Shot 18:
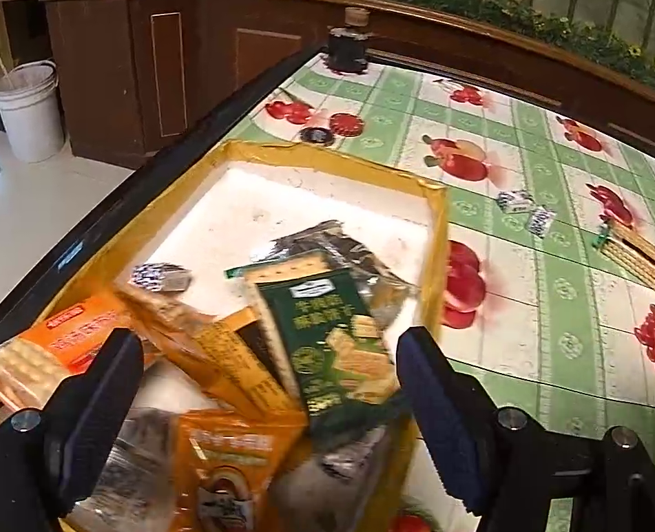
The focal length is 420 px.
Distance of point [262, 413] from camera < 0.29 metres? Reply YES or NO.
YES
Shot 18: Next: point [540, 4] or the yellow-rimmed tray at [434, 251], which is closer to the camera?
the yellow-rimmed tray at [434, 251]
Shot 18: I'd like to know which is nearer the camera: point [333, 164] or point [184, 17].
point [333, 164]
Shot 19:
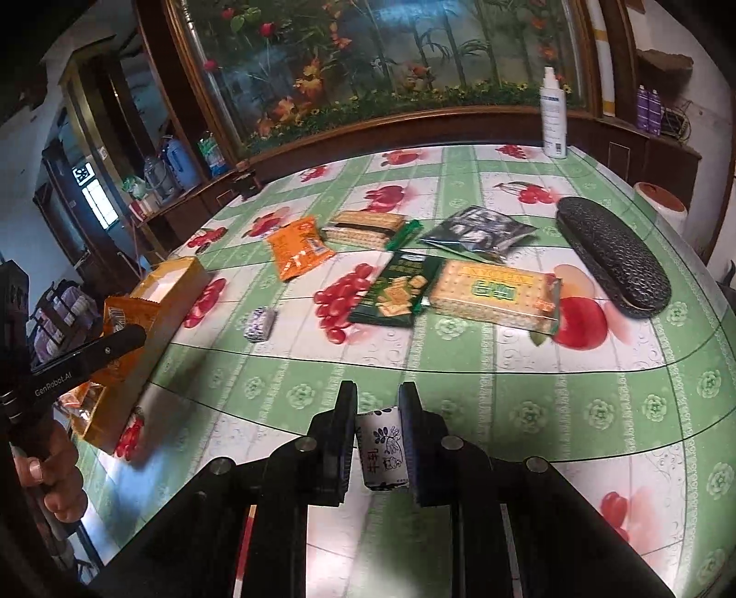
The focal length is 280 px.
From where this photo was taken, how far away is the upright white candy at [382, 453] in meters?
0.098 metres
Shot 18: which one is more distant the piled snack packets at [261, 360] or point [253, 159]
point [253, 159]
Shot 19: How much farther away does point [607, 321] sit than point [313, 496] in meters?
0.097 metres
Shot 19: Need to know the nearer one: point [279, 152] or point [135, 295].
point [135, 295]
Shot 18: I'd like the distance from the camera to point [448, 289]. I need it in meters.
0.297 metres
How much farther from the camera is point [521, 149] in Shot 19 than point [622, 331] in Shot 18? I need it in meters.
0.128 metres
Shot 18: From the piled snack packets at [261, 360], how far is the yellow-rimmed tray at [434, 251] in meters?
0.129 metres
